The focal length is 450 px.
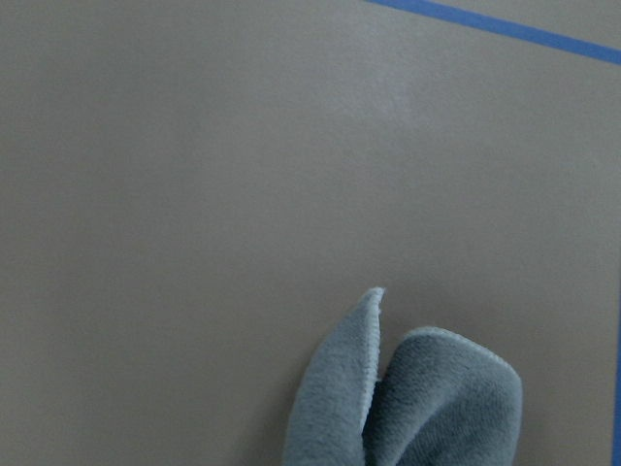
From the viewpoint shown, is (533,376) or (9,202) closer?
(9,202)

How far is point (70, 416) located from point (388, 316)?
0.162 meters

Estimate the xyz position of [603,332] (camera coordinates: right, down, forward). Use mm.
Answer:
(166, 58, 255)

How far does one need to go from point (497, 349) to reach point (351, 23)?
20.1cm

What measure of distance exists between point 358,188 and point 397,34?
97 millimetres

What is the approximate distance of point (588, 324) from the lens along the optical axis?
0.254 m

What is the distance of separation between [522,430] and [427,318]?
78mm

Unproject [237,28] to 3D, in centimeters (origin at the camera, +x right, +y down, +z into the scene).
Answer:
(-4.2, -11.3, 25.0)

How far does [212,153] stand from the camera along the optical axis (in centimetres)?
23.8

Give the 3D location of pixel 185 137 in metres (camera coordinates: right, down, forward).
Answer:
(-0.066, -0.050, 0.237)

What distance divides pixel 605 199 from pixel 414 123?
0.410 feet

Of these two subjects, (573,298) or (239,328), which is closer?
(239,328)

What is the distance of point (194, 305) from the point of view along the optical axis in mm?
225

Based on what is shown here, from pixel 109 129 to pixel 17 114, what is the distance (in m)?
0.045

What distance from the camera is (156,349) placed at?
219 mm

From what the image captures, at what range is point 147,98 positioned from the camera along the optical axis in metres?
0.237

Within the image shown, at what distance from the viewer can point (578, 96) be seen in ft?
0.904

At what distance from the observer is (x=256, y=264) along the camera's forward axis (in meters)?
0.232

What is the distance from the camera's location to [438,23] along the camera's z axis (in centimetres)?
26.9

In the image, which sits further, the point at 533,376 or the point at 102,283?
the point at 533,376

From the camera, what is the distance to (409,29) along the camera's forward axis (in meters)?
0.266
